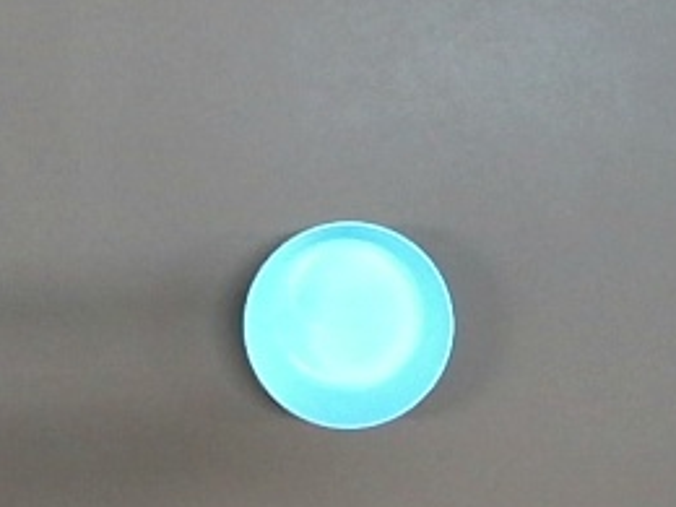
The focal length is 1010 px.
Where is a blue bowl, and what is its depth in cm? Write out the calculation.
Position in the image: (349, 326)
Edge pixels: (243, 326), (456, 326)
Apparent size = 456 - 243 = 213 px
Physical size: about 12.5 cm
Distance from the camera = focal length * physical size / apparent size = 1010 * 12.5 / 213 = 59.3 cm
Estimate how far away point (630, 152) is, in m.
0.600
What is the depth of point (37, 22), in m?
0.599
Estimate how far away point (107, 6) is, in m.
0.597
